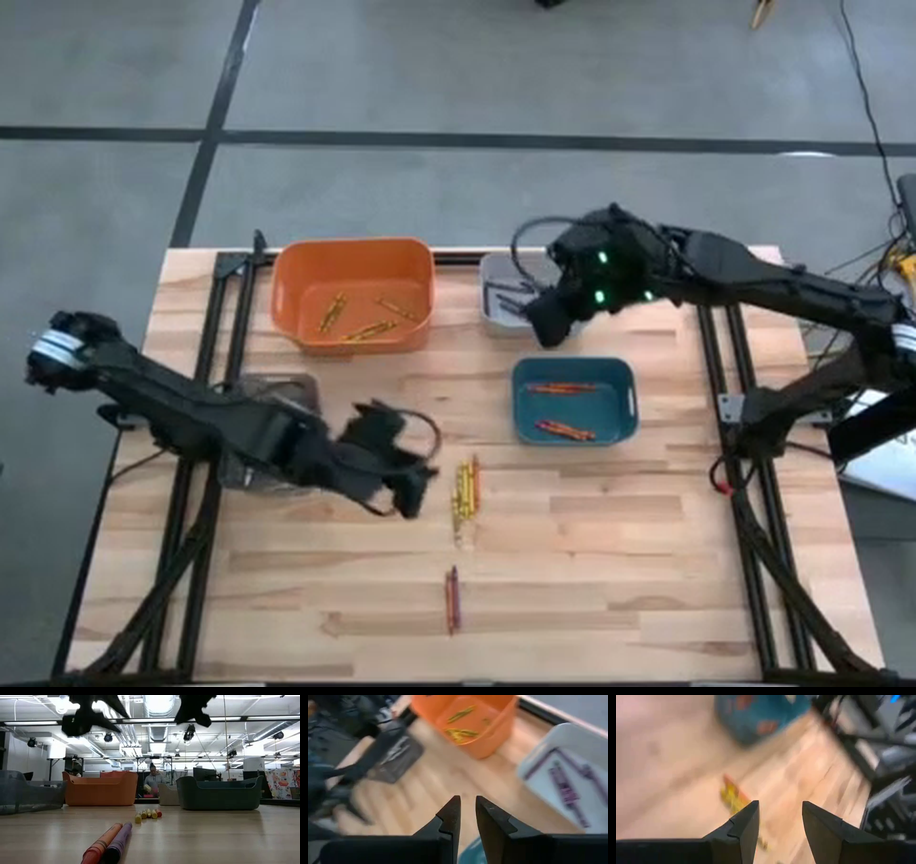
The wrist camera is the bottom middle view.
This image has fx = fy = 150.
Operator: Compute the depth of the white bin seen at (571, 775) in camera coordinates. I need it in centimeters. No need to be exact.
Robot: 32 cm
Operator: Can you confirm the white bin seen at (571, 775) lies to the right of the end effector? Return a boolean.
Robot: true
